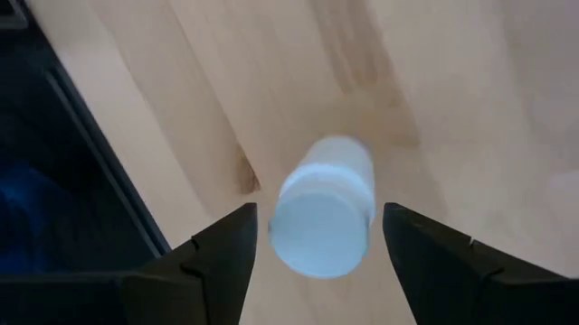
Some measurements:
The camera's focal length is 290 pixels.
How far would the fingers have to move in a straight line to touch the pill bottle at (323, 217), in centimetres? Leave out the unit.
1.3
